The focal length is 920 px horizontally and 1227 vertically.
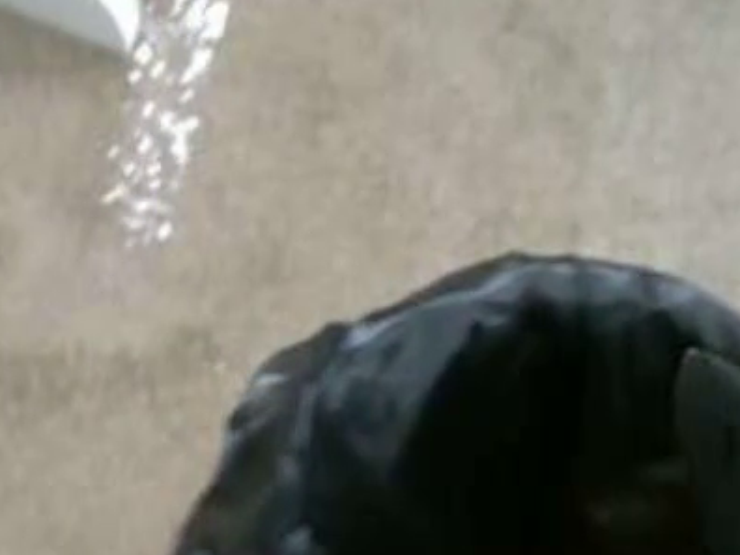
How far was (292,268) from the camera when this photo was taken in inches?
22.11

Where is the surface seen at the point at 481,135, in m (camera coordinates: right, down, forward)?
(0.073, -0.071, 0.644)

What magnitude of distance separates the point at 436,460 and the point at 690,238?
17.91 inches

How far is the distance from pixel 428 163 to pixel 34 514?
306mm

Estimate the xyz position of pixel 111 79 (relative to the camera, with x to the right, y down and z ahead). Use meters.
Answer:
(-0.162, -0.093, 0.564)

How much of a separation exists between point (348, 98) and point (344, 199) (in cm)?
5.8

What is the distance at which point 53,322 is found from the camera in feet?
1.644

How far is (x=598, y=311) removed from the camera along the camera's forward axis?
0.913 ft

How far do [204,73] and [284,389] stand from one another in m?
0.379

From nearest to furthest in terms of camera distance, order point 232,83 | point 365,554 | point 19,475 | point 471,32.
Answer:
point 365,554, point 19,475, point 232,83, point 471,32

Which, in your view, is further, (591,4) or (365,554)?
(591,4)

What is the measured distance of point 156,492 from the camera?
48.9cm

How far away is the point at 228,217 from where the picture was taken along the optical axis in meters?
0.558

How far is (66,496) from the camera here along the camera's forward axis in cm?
47.2

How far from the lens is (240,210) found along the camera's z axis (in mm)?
562

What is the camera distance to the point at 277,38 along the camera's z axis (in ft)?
2.013

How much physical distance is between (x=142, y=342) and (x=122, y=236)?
0.052m

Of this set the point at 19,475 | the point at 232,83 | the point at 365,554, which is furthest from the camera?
the point at 232,83

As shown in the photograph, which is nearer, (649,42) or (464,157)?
(464,157)

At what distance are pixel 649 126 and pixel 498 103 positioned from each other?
117 millimetres

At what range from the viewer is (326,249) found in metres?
0.573

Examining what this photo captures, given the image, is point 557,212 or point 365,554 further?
point 557,212

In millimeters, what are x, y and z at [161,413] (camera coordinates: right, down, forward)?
(-118, 58, 504)
